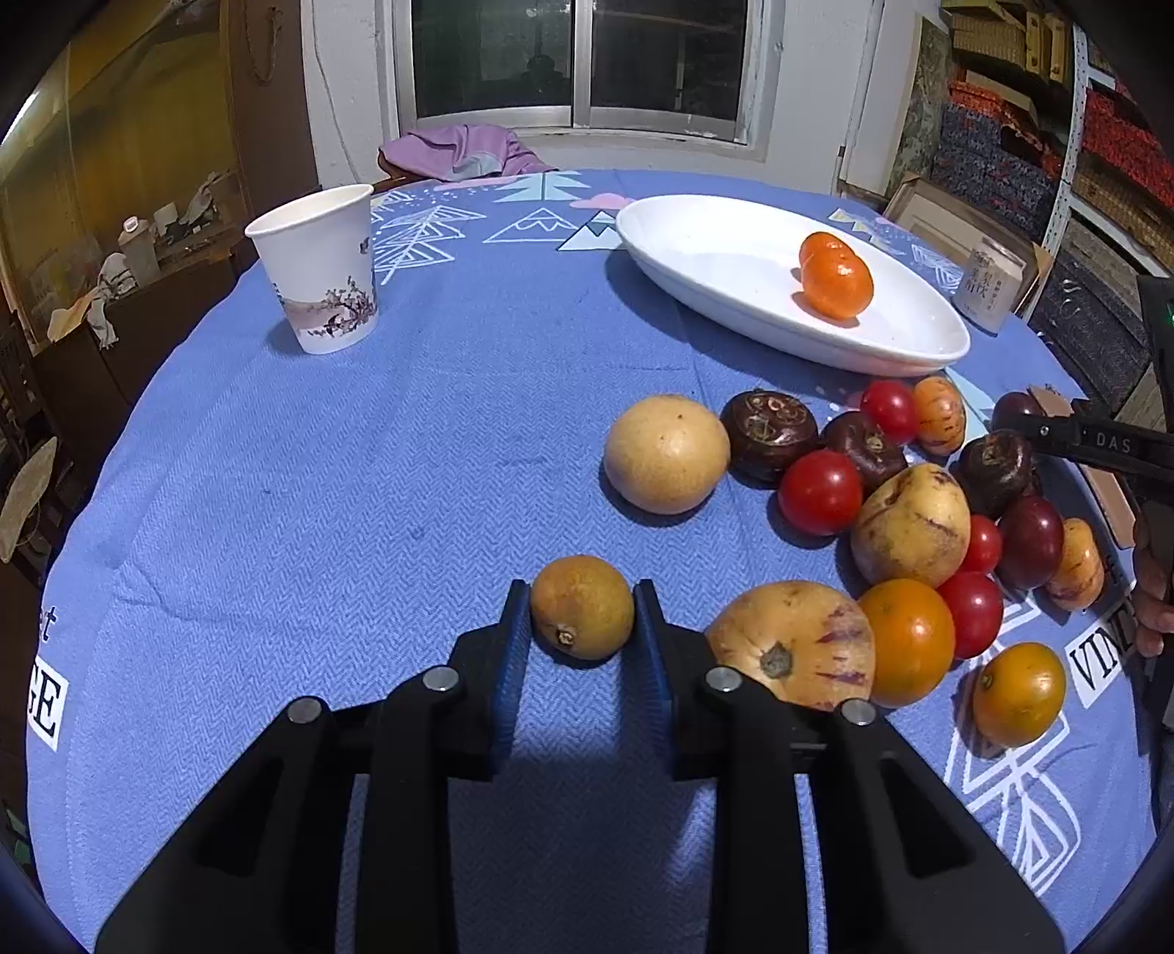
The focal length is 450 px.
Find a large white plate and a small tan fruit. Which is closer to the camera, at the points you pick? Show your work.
Large white plate: at (723, 256), depth: about 29.6 cm
Small tan fruit: at (580, 601), depth: about 10.7 cm
Depths: 10.7 < 29.6
Closer to the camera: small tan fruit
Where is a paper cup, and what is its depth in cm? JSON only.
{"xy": [312, 243], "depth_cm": 16.7}
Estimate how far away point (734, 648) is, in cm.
9.6
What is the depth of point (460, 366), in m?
0.206
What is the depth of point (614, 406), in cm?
18.9
